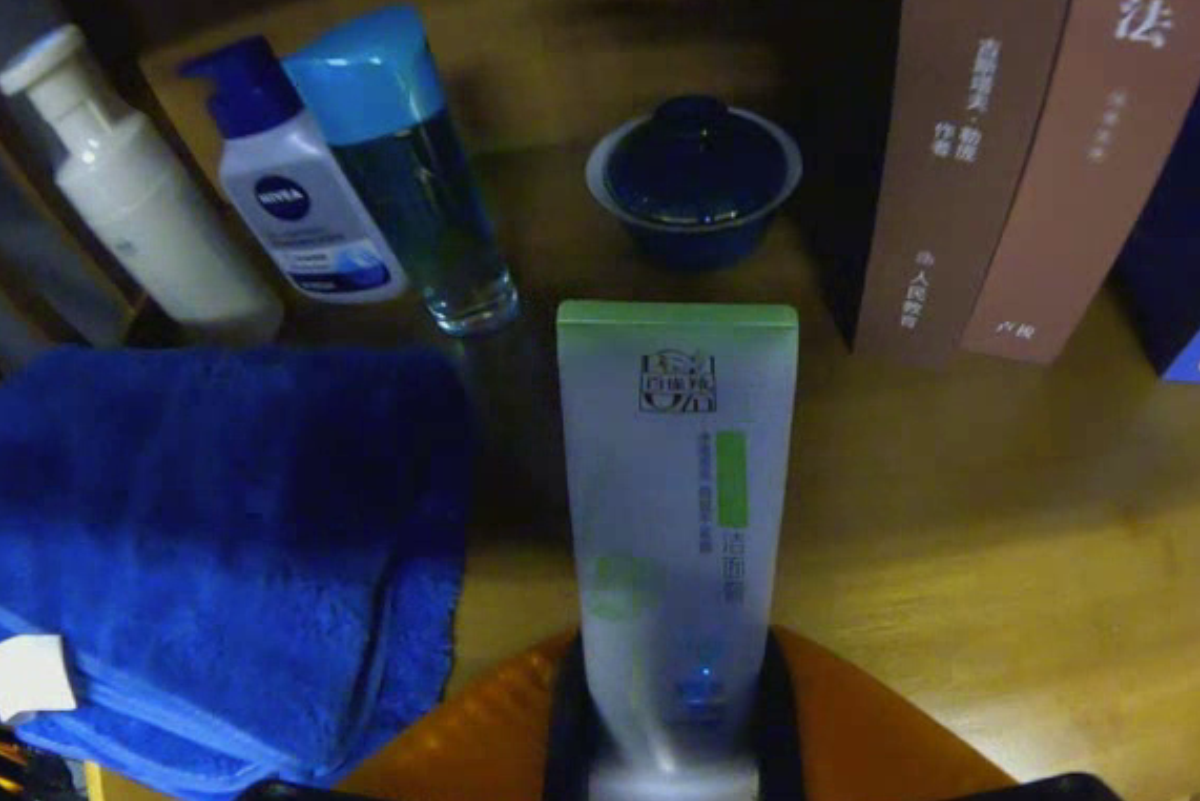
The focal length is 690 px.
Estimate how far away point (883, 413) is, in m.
0.221
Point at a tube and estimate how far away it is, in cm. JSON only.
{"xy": [675, 528], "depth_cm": 9.9}
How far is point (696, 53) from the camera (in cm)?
27.8
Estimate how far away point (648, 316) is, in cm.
9.0
